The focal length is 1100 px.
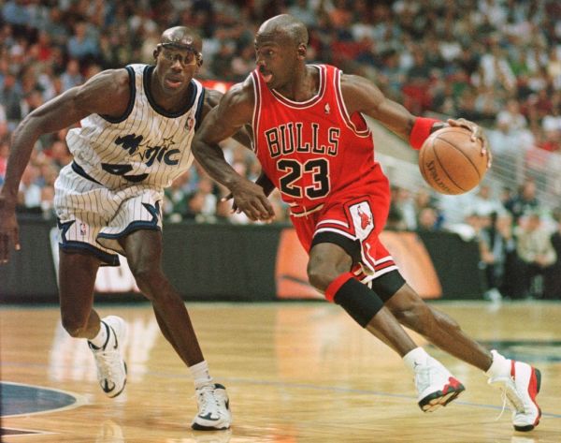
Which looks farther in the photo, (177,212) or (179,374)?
(177,212)

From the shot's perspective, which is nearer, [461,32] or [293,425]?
[293,425]

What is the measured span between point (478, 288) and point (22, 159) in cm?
1358

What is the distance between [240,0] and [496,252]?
25.5 feet

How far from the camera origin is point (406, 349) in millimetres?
5105

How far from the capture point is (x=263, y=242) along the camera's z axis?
1596 centimetres

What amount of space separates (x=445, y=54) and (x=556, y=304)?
25.3ft

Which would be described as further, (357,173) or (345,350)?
(345,350)

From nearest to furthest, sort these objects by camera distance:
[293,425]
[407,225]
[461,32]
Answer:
[293,425], [407,225], [461,32]

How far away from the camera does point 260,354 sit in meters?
9.22

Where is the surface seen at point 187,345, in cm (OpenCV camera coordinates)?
(-48, 64, 570)

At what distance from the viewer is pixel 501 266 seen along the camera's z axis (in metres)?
19.6

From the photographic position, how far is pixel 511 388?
5.57m

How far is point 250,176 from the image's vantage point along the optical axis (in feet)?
55.2

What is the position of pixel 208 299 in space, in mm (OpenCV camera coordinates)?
(-1018, 1104, 15664)

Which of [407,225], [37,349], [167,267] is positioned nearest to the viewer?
[37,349]

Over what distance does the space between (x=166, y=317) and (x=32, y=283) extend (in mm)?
8786

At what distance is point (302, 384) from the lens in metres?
7.23

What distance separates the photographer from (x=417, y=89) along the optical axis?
74.2 ft

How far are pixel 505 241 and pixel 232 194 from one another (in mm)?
14406

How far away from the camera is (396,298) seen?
18.4ft

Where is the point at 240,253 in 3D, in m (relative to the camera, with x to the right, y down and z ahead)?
(-0.57, 0.46, 15.81)

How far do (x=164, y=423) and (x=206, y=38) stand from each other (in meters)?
16.2
